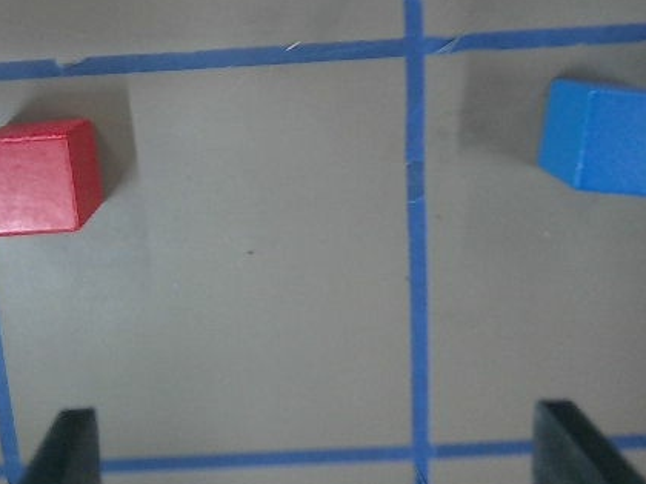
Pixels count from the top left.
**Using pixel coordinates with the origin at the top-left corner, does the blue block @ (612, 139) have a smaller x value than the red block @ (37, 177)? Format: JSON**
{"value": "no"}

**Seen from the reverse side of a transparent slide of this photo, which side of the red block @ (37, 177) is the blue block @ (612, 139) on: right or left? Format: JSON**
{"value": "left"}

